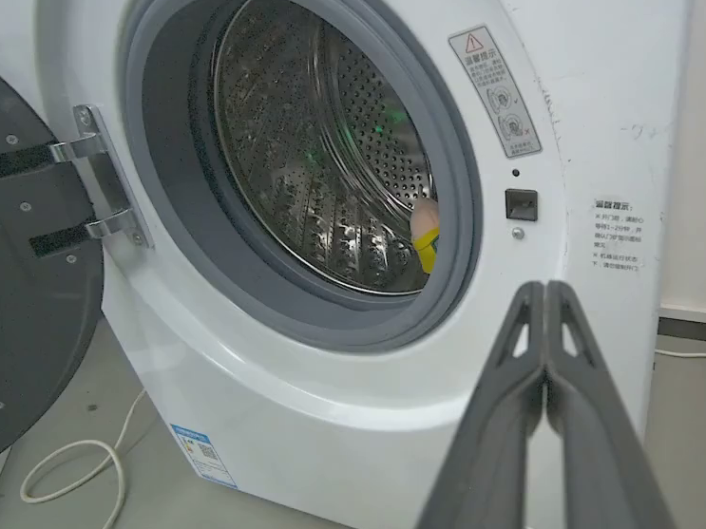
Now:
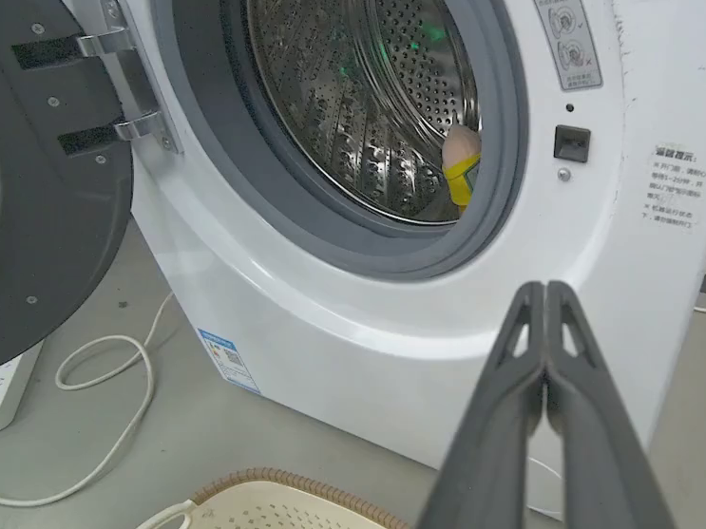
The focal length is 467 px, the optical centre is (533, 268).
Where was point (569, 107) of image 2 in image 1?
[515, 172]
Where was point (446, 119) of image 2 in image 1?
[413, 193]
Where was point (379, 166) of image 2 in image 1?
[350, 244]
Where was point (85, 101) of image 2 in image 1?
[56, 203]
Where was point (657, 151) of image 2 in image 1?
[596, 204]
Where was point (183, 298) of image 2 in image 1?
[156, 394]
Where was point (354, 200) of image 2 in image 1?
[326, 279]
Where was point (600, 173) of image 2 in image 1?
[549, 229]
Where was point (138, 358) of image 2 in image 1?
[108, 463]
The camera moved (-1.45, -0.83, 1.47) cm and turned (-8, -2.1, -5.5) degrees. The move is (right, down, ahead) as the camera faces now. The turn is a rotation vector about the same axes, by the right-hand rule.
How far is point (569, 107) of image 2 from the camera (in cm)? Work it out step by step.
Same point in image 1: (515, 172)
Lens distortion: small
Without the rotation = (515, 172) rotated by (8, 2.1, 5.5) degrees = (545, 101)
Shift in x = 545 - 569 = -24 px
Pixels from centre = 545 - 533 = 12 px
Depth = (focal length * move right - pixels from centre * move ahead) / shift = (467 * (-1.45) - 12 * 1.47) / (-24) = (-677.15 - 17.64) / (-24) = -694.79 / (-24) = 28.9 cm
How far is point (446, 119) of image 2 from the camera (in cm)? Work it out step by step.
Same point in image 1: (413, 193)
Lens distortion: small
Without the rotation = (413, 193) rotated by (8, 2.1, 5.5) degrees = (438, 114)
Shift in x = 438 - 446 = -8 px, too small to triangulate
Estimated depth ≈ 72.9 cm
